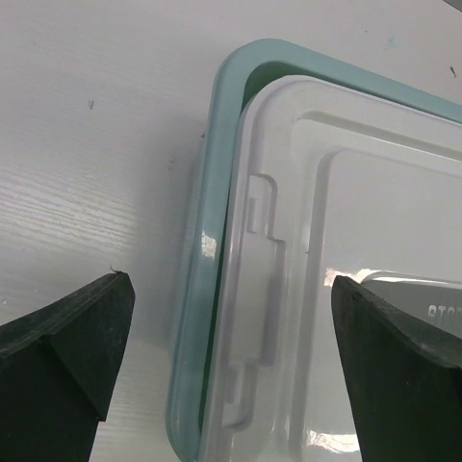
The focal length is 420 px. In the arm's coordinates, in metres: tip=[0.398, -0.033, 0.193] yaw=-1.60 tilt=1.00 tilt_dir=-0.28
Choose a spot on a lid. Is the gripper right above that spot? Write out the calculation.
Lid: pixel (380, 192)
Where the gripper would land: (201, 278)
Gap right in the picture ≈ 0.096 m
Gap up in the picture ≈ 0.044 m
Picture right, in the arm's axes = (cos(yaw), sin(yaw)) = (cos(-1.60), sin(-1.60)) = (-0.029, -1.000)
Picture up, in the arm's axes = (-sin(yaw), cos(yaw)) = (1.000, -0.029)
Move = gap right × picture right + gap up × picture up = 0.096 × (-0.029, -1.000) + 0.044 × (1.000, -0.029) = (0.041, -0.097) m
Goal = tip + move = (0.398, -0.033) + (0.041, -0.097) = (0.439, -0.130) m
Length of the move = √(0.041² + (-0.097)²) = 0.105 m
Lined up (within 0.02 m)? 0.105 ≥ 0.02, so no
